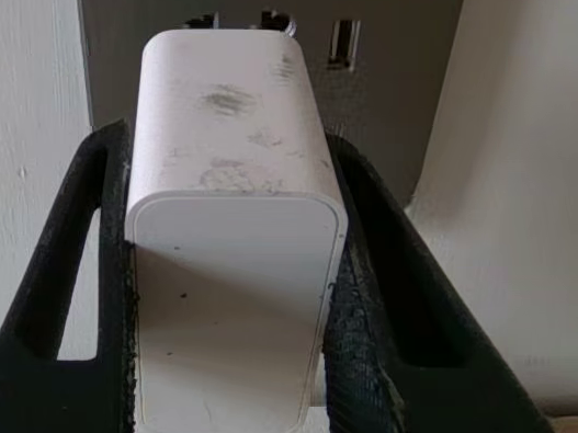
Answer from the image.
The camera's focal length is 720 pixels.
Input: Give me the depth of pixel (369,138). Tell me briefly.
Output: About 18.5 centimetres.
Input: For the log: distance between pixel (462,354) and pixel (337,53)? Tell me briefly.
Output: About 9.6 centimetres.
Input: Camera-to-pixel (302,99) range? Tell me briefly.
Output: 11.1 centimetres from the camera.
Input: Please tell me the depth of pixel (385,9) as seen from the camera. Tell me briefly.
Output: 16.2 centimetres, roughly.
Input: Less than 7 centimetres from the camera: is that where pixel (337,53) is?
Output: Nope
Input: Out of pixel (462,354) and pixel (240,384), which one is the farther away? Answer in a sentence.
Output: That's pixel (240,384).
